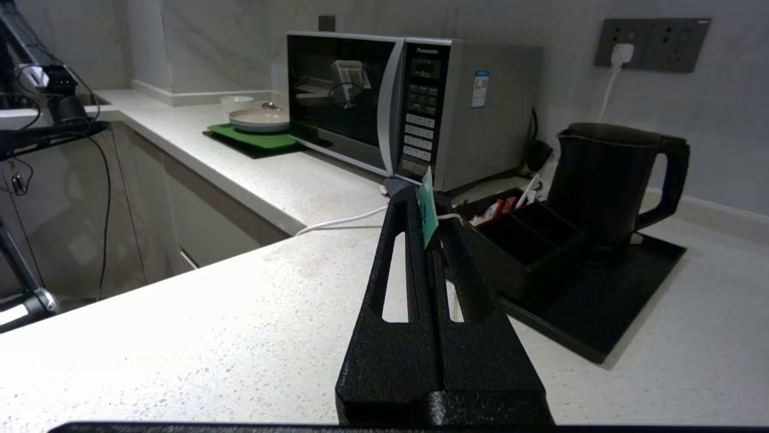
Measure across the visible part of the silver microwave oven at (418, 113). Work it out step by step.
True span ≈ 55.2 cm
Edges: (289, 106), (529, 119)
Apparent span = √((529 - 289)² + (119 - 106)²) = 240 px
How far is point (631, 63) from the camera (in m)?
0.731
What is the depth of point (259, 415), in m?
0.319
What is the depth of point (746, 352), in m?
0.425
